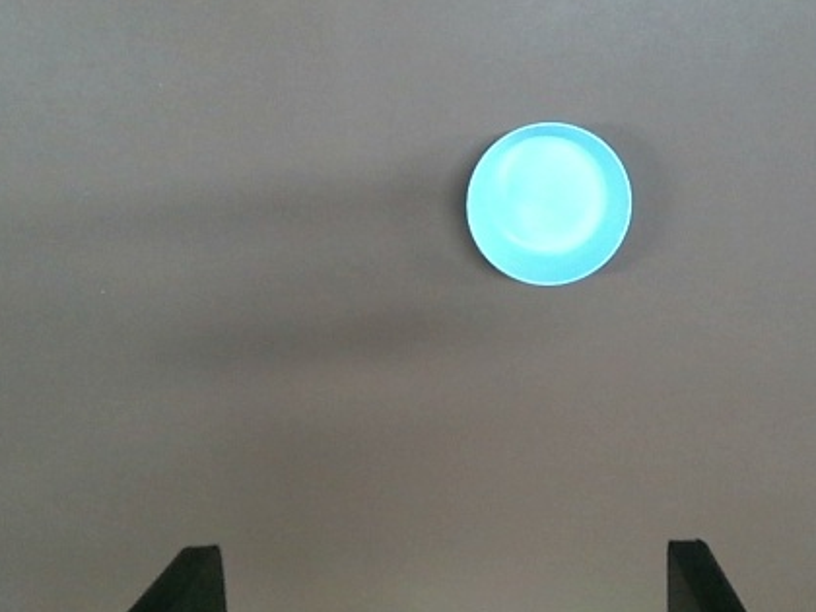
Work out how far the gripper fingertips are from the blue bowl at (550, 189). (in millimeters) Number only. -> 440
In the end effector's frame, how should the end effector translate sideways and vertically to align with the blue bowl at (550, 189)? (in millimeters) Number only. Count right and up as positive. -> (57, 81)
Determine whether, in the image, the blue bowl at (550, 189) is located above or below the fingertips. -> above
